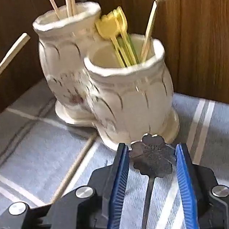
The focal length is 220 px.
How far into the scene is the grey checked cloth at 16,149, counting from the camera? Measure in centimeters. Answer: 30.4 cm
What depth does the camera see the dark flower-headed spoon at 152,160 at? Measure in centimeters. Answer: 12.5 cm
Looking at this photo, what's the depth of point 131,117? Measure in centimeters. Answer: 21.1 cm
